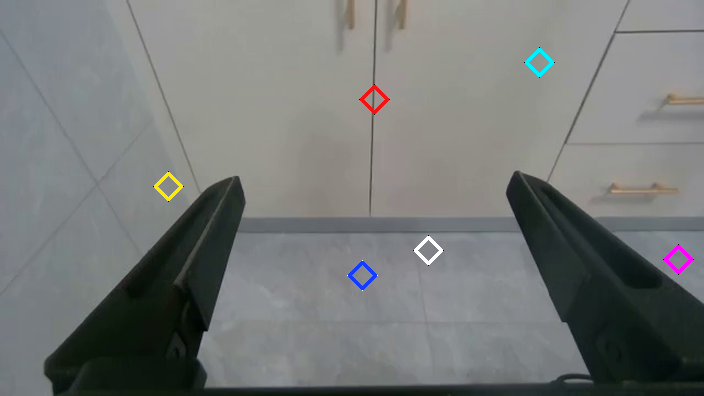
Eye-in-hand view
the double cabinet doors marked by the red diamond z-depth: 64.7 cm
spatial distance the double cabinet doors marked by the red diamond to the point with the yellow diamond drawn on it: 44.9 cm
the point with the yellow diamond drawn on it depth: 72.8 cm
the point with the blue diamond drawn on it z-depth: 86.1 cm
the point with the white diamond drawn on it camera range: 90.9 cm
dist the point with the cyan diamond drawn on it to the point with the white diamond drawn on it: 49.0 cm
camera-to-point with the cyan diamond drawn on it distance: 59.8 cm
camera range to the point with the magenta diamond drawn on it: 86.4 cm
